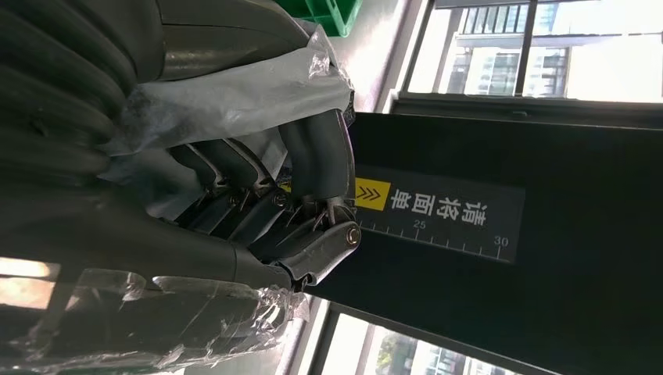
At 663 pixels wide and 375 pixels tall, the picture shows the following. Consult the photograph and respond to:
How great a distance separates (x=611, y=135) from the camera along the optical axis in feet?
0.731
